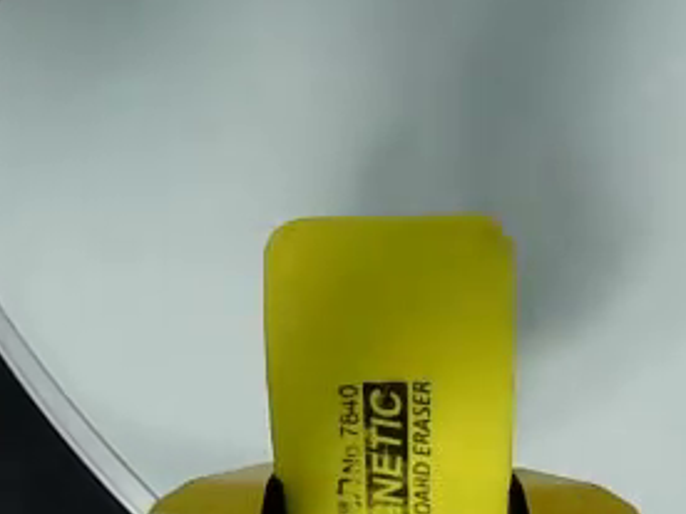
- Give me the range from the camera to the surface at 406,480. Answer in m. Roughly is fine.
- Around 0.09 m.
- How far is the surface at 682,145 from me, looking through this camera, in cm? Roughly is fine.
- Around 16 cm.
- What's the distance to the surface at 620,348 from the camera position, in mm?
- Around 167 mm.
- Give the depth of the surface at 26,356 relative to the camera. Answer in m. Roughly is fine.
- Around 0.20 m.
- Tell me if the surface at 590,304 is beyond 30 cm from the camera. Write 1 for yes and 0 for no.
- 0
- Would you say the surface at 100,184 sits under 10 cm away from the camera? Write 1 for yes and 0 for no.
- 0
